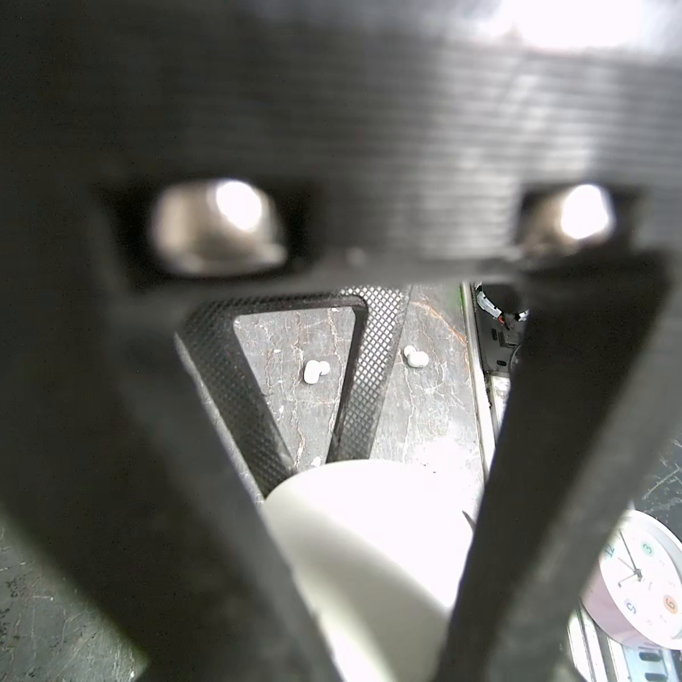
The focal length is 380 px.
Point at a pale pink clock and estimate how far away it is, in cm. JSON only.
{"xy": [646, 584], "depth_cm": 29.1}
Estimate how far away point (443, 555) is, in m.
0.071
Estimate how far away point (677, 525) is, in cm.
34.6
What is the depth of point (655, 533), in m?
0.310
